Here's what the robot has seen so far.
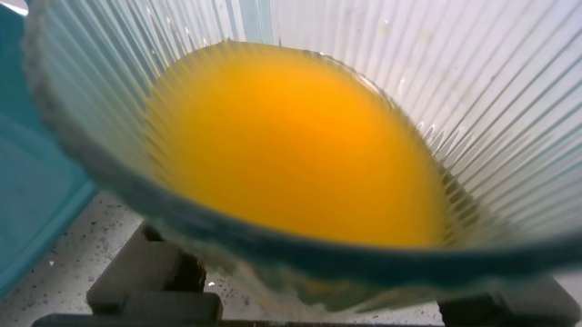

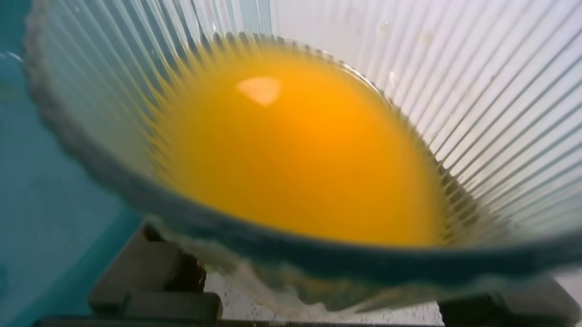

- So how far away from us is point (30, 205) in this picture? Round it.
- Around 0.16 meters.
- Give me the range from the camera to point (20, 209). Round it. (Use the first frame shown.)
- Around 0.17 meters.
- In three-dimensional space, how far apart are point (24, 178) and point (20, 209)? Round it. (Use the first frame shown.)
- Around 0.02 meters.
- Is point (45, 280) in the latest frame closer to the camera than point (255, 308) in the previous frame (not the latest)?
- Yes.
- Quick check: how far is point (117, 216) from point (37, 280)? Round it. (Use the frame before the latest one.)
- Around 0.05 meters.
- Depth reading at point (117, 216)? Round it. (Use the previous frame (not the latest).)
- Around 0.19 meters.
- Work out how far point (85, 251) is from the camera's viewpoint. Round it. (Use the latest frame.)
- Around 0.16 meters.
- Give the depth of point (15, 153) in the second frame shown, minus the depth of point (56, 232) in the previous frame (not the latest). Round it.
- 0.06 meters.
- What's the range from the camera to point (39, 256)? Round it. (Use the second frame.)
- Around 0.15 meters.
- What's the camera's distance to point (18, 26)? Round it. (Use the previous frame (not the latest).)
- Around 0.16 meters.
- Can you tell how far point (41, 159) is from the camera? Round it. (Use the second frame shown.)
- Around 0.17 meters.
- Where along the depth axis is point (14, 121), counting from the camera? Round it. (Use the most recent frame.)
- Around 0.18 meters.
